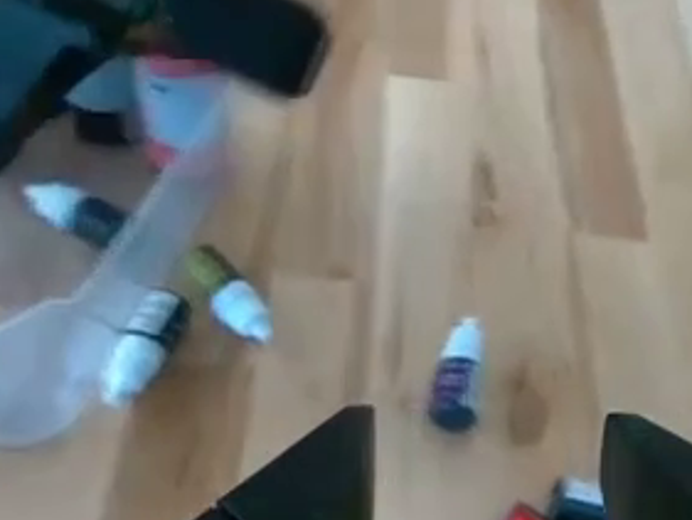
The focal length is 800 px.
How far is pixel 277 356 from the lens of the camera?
0.34 metres

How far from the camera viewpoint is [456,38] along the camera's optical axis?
50.2 centimetres

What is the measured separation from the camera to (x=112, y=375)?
1.033ft

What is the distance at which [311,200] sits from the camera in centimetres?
40.3

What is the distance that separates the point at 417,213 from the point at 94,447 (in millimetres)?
186

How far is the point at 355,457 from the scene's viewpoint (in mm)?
87

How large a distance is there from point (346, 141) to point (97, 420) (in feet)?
0.64

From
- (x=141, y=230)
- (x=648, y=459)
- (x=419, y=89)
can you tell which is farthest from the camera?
(x=419, y=89)

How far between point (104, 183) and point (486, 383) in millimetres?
203

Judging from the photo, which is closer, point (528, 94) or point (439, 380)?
point (439, 380)

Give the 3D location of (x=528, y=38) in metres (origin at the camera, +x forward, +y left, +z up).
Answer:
(0.508, -0.117, 0.141)

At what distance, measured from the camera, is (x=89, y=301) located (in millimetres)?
324

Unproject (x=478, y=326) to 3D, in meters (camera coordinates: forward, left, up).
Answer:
(0.358, -0.061, -0.030)

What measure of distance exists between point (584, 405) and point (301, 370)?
123mm

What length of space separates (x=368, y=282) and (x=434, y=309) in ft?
0.11

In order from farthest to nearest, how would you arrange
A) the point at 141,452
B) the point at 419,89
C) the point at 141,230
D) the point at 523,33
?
the point at 523,33 > the point at 419,89 > the point at 141,230 > the point at 141,452

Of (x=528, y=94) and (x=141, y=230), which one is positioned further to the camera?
(x=528, y=94)

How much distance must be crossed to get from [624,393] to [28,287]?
0.26 m

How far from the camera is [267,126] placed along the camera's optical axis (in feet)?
1.43

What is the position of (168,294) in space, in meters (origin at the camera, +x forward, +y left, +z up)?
(0.337, 0.072, -0.015)

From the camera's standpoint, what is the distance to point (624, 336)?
35.9 cm

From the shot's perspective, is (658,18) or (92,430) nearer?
(92,430)

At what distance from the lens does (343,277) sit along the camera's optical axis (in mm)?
373
